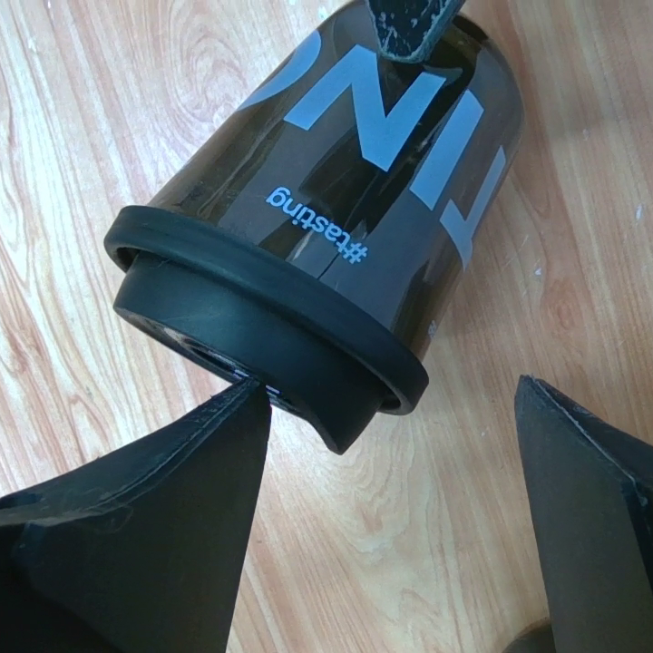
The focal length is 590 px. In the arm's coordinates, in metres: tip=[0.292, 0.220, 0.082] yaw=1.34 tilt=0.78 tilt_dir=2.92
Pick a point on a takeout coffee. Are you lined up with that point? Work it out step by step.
Takeout coffee: pixel (351, 204)
Spot straight below the gripper: (390, 391)
Error right in the image ≈ -0.007 m
Error up in the image ≈ 0.044 m
Image right, in the arm's axes = (cos(yaw), sin(yaw)) = (cos(1.34), sin(1.34)) = (0.229, 0.973)
Image up, in the arm's axes = (-sin(yaw), cos(yaw)) = (-0.973, 0.229)
Move = error right × image right + error up × image up = -0.007 × (0.229, 0.973) + 0.044 × (-0.973, 0.229) = (-0.044, 0.003) m
Target = tip + move = (0.292, 0.220) + (-0.044, 0.003) = (0.248, 0.223) m
Length of the move = √((-0.044)² + 0.003²) = 0.044 m
Lined up (within 0.02 m)? 0.044 ≥ 0.02, so no
